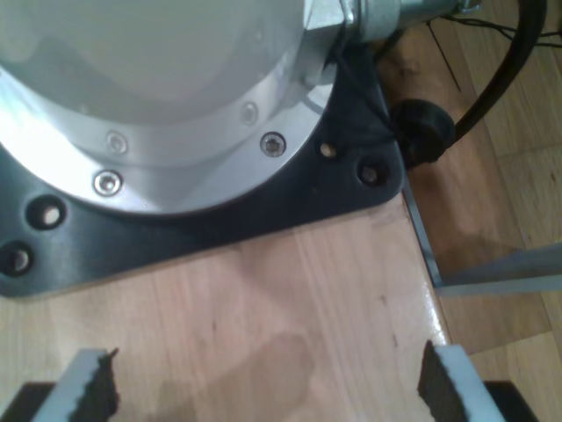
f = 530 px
Give me the range from the camera to the spot at pixel (210, 269). In mm, please. Digits only.
187
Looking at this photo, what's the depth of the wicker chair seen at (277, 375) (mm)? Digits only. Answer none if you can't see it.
none
Along the viewing direction, how far away is the spot at pixel (341, 407) (mm)? Digits only.
185
What distance is the dark base plate seen at (290, 198) from the camera at (mm)? Digits only. Answer none if you can't see it.
174
